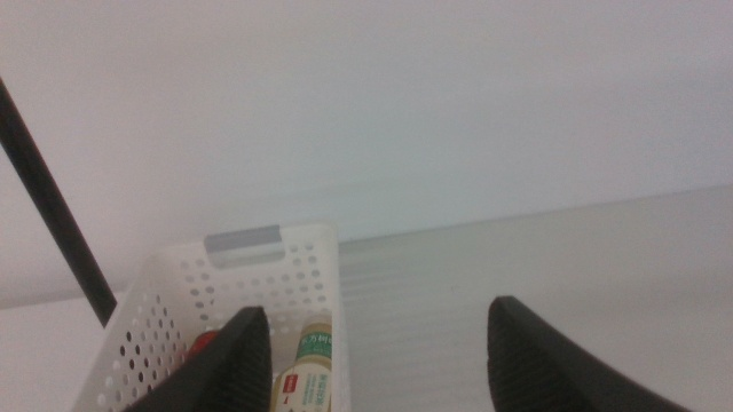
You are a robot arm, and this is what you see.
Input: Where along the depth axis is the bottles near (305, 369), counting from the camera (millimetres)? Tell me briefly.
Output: I'd estimate 443 mm.
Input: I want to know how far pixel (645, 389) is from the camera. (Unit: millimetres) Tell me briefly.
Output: Pixel (645, 389) sits about 77 mm away.
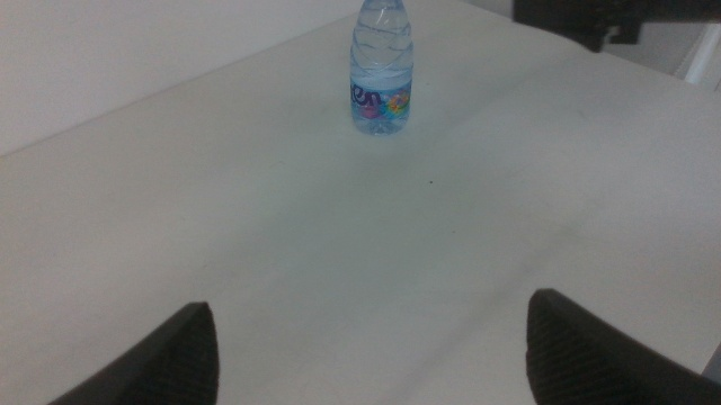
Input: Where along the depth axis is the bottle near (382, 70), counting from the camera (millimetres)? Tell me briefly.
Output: I'd estimate 502 mm.
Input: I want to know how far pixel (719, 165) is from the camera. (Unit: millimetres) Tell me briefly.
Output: Pixel (719, 165) sits about 517 mm away.
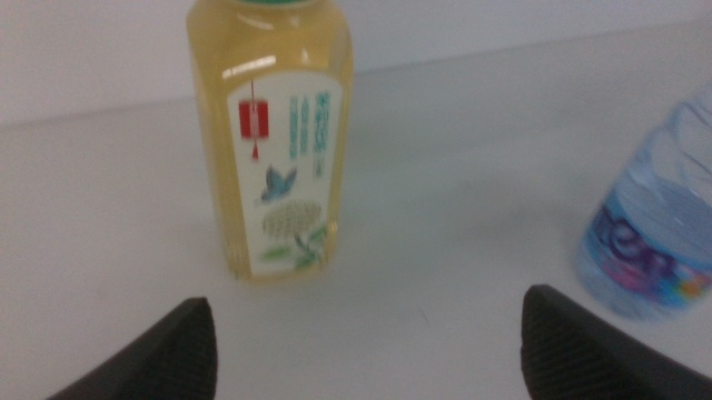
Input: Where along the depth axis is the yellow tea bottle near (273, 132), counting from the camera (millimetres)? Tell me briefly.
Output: I'd estimate 197 mm.
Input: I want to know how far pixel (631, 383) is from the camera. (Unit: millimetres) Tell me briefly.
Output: Pixel (631, 383) sits about 76 mm away.
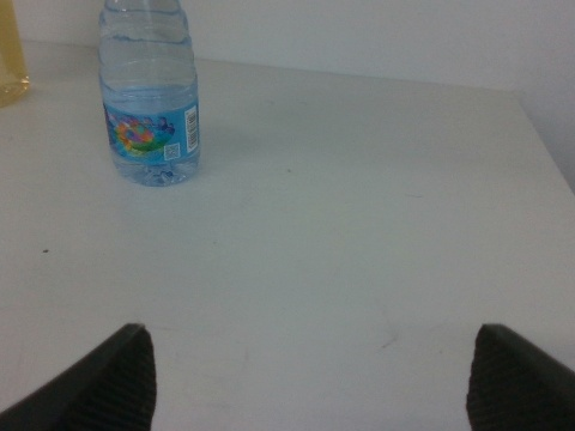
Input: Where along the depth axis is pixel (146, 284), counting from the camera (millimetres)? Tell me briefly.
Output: I'd estimate 322 mm.
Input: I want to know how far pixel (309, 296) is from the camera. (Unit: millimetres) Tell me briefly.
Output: Pixel (309, 296) sits about 325 mm away.
